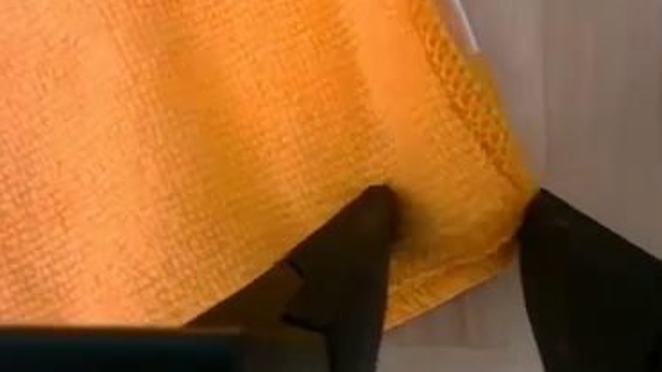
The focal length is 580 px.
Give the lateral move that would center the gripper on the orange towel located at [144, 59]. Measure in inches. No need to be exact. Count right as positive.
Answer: -2
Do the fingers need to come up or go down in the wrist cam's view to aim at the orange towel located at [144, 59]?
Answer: up
